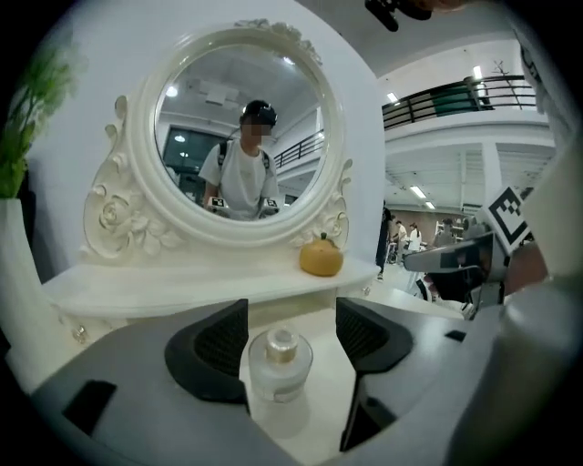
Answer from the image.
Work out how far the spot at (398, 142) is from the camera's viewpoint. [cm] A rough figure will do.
approx. 176 centimeters

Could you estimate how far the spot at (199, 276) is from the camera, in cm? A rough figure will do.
approx. 22 centimeters

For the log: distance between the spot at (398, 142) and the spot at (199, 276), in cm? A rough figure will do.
approx. 301 centimeters

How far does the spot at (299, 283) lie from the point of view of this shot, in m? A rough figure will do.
approx. 0.25 meters

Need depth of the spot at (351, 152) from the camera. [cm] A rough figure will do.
approx. 43 centimeters

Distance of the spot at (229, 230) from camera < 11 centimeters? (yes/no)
no

